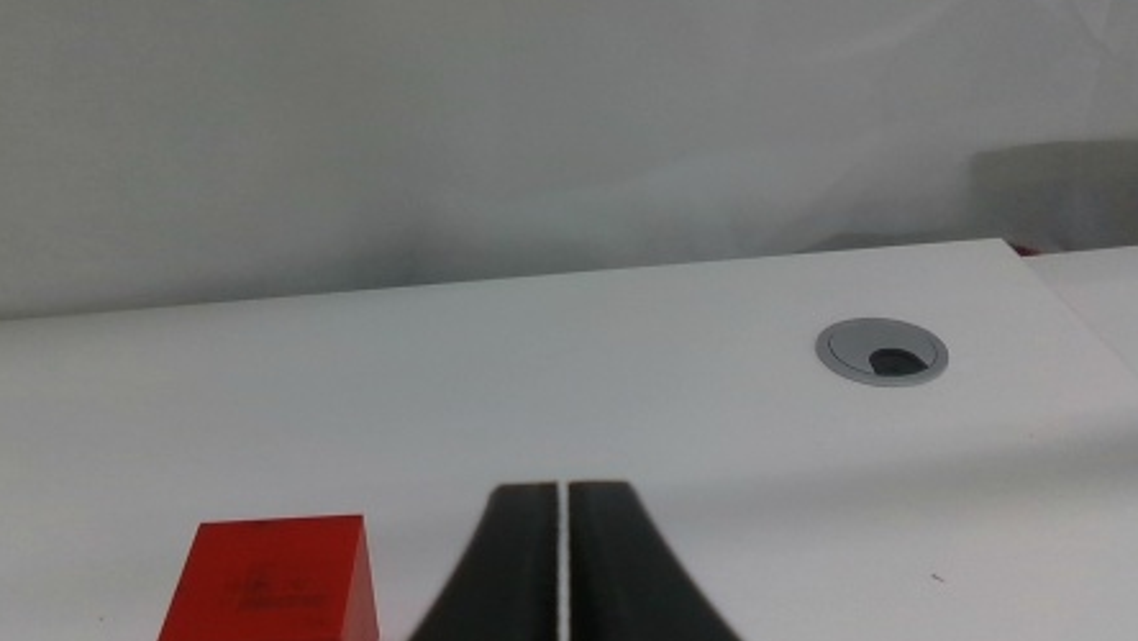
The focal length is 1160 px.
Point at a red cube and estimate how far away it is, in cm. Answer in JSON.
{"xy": [270, 616], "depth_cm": 32.0}
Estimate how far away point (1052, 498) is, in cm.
43.5
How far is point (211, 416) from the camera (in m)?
0.48
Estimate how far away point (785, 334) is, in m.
0.54
